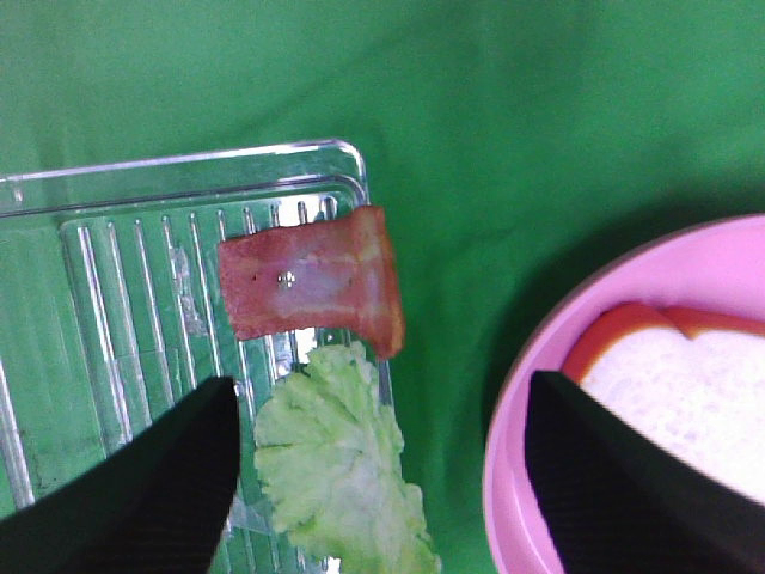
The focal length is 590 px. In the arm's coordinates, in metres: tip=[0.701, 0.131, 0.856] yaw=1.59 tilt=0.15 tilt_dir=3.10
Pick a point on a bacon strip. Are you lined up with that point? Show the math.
Bacon strip: at (323, 274)
Where the gripper would land: (376, 340)
Error right in the image ≈ -0.019 m
Error up in the image ≈ 0.001 m
Image right, in the arm's axes = (cos(yaw), sin(yaw)) = (cos(1.59), sin(1.59)) = (-0.019, 1.000)
Image up, in the arm's axes = (-sin(yaw), cos(yaw)) = (-1.000, -0.019)
Move = error right × image right + error up × image up = -0.019 × (-0.019, 1.000) + 0.001 × (-1.000, -0.019) = (-0.001, -0.019) m
Target = tip + move = (0.701, 0.131) + (-0.001, -0.019) = (0.700, 0.112) m
Distance to move = √((-0.001)² + (-0.019)²) = 0.019 m
Lined up (within 0.02 m)? 0.019 < 0.02, so yes
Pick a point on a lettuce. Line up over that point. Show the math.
Lettuce: at (328, 439)
Where the gripper would land: (376, 340)
Error right in the image ≈ -0.017 m
Error up in the image ≈ -0.064 m
Image right, in the arm's axes = (cos(yaw), sin(yaw)) = (cos(1.59), sin(1.59)) = (-0.019, 1.000)
Image up, in the arm's axes = (-sin(yaw), cos(yaw)) = (-1.000, -0.019)
Move = error right × image right + error up × image up = -0.017 × (-0.019, 1.000) + (-0.064) × (-1.000, -0.019) = (0.064, -0.016) m
Target = tip + move = (0.701, 0.131) + (0.064, -0.016) = (0.765, 0.115) m
Distance to move = √(0.064² + (-0.016)²) = 0.066 m
Lined up before moving (within 0.02 m)? 0.066 ≥ 0.02, so no
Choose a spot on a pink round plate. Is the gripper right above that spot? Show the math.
Pink round plate: at (708, 266)
Where the gripper would land: (376, 340)
Error right in the image ≈ 0.127 m
Error up in the image ≈ 0.010 m
Image right, in the arm's axes = (cos(yaw), sin(yaw)) = (cos(1.59), sin(1.59)) = (-0.019, 1.000)
Image up, in the arm's axes = (-sin(yaw), cos(yaw)) = (-1.000, -0.019)
Move = error right × image right + error up × image up = 0.127 × (-0.019, 1.000) + 0.010 × (-1.000, -0.019) = (-0.012, 0.127) m
Target = tip + move = (0.701, 0.131) + (-0.012, 0.127) = (0.689, 0.258) m
Distance to move = √((-0.012)² + 0.127²) = 0.128 m
Lined up (within 0.02 m)? 0.128 ≥ 0.02, so no
